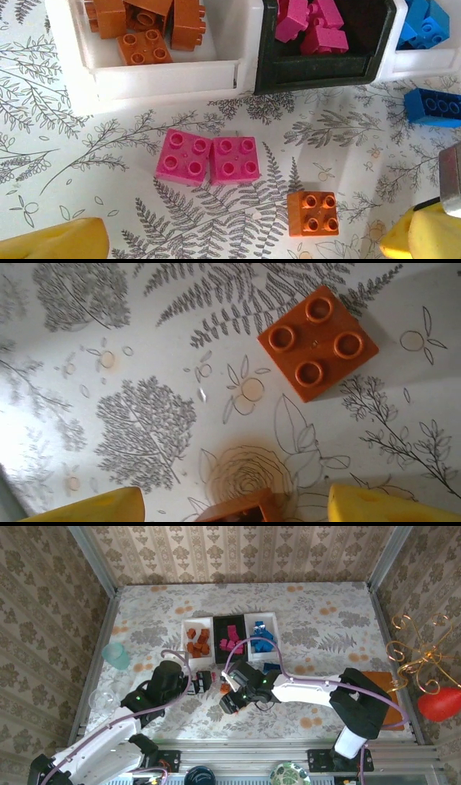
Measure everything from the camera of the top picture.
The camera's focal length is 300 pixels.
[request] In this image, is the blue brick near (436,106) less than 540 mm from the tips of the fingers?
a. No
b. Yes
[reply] b
